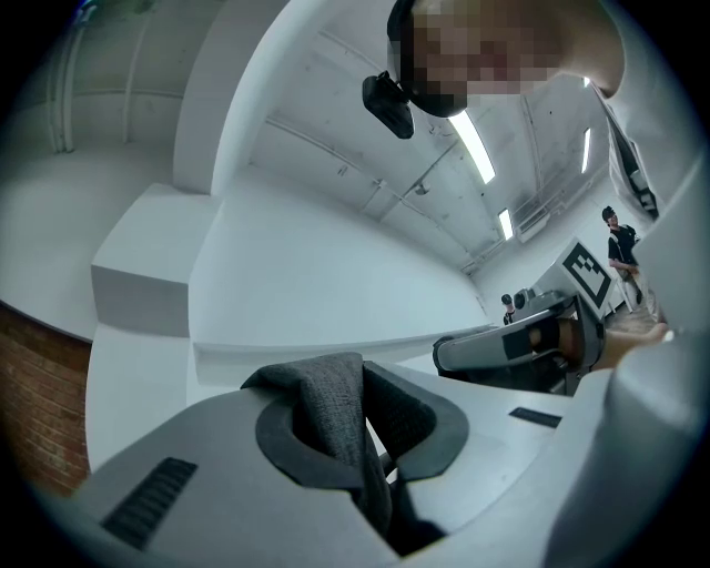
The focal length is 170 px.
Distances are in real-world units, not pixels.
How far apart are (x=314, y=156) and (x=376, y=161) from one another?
740 mm

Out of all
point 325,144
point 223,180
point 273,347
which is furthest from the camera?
point 325,144

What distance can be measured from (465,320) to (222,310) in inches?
109.27

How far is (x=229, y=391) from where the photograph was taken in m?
0.560

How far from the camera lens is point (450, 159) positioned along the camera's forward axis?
1785mm

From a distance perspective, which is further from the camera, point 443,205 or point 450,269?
point 450,269

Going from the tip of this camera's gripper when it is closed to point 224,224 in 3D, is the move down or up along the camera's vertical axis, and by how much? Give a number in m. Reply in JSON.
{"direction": "up", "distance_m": 0.409}

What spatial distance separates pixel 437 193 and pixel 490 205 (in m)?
1.412

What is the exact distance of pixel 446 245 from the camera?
3.090 metres

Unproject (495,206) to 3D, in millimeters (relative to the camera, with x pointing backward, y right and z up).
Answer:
(-2598, 2790, 1546)

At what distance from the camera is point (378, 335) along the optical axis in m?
1.063

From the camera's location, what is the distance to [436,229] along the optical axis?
2662 mm

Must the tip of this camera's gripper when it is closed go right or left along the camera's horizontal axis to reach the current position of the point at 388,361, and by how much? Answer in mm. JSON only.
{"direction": "right", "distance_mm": 242}

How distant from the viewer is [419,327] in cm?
139.0

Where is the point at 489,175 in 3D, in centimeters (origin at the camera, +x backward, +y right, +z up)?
(-156.2, 169.9, 137.4)

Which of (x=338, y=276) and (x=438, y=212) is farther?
(x=438, y=212)

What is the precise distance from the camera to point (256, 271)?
2.649 ft

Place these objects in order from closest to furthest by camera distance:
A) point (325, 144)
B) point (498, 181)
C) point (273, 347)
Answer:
1. point (273, 347)
2. point (325, 144)
3. point (498, 181)

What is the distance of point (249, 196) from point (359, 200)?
1.365m

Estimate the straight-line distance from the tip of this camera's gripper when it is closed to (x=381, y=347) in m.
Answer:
1.191

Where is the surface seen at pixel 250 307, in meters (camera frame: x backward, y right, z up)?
(-0.689, -0.477, -0.107)

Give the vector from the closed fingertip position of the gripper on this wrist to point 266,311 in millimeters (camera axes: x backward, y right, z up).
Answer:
(-619, -421, -72)

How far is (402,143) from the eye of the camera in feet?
5.176

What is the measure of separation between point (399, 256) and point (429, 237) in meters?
1.254

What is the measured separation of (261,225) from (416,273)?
1.731 m

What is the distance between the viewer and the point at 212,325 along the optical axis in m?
0.547

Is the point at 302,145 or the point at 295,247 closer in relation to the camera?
the point at 295,247
